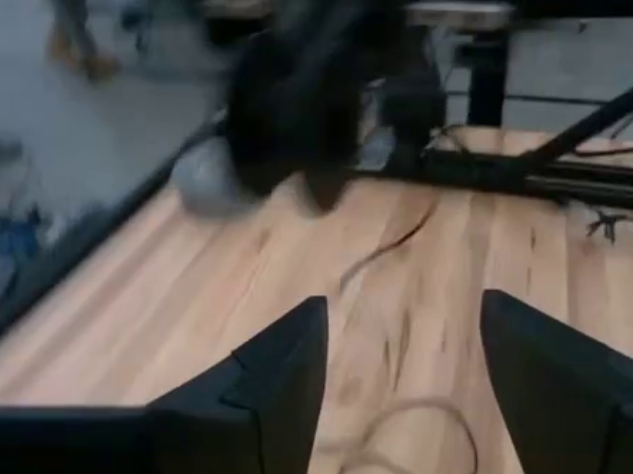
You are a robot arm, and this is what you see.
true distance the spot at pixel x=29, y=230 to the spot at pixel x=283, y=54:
210 centimetres
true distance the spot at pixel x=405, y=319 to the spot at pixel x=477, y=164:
28 centimetres
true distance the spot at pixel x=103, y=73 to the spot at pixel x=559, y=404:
369 centimetres
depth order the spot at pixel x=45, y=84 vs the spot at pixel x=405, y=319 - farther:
the spot at pixel x=45, y=84
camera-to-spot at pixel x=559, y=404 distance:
7 centimetres
